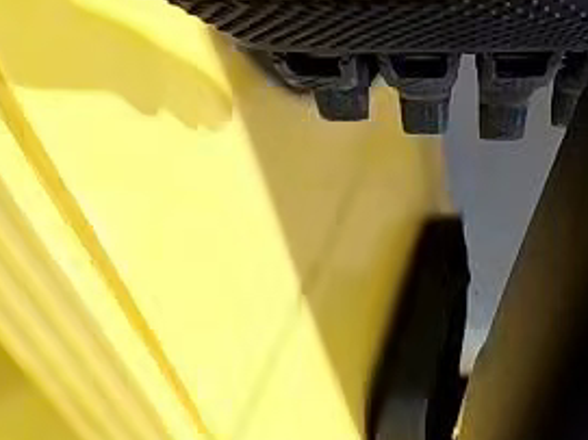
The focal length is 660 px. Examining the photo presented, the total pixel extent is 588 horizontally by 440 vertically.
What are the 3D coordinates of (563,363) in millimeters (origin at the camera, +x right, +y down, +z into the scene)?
(26, 15, 62)

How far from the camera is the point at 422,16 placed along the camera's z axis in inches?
3.23

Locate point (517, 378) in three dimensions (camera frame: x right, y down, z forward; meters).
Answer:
(0.024, 0.018, 0.070)

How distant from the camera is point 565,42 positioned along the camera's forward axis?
0.087 m

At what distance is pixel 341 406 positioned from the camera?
397 mm

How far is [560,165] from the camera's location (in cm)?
6.5

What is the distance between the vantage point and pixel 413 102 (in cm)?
14.5

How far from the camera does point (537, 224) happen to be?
6.9 centimetres

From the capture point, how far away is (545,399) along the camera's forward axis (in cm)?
6.6

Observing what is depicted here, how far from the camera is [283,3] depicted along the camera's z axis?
8.4 centimetres

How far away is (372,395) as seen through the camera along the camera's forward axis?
1.475ft

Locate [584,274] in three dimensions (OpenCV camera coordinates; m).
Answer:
(0.027, 0.005, 0.059)
